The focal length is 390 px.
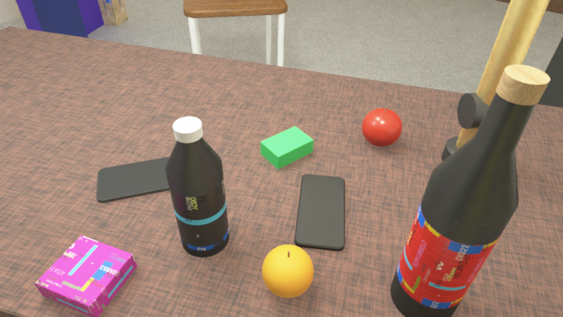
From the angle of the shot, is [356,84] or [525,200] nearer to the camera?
[525,200]

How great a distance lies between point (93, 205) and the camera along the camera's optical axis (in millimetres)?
581

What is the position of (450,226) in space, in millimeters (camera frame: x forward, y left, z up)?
(351, -151, -61)

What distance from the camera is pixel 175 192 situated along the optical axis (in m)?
0.446

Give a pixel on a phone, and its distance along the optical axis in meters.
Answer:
(132,180), 0.612 meters

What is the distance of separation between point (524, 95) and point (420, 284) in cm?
22.4

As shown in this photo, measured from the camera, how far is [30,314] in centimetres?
45.2

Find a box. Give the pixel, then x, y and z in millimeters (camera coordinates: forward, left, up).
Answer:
(286, 147), at (651, -9, 18)

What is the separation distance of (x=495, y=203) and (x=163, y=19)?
2.771 meters

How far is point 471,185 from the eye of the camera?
1.076 ft

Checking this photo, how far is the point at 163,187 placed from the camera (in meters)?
0.602

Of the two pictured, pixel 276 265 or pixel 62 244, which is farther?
pixel 62 244

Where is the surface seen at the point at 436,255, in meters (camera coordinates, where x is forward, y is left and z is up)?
(0.379, -0.149, -0.094)

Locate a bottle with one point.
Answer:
(197,190)

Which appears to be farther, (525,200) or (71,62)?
(71,62)

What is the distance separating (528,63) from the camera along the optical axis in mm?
2325

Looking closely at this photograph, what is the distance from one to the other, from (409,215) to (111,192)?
445mm

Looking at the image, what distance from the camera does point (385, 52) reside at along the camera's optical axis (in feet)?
7.870

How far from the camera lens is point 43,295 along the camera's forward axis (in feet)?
1.530

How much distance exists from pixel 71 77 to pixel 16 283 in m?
0.528
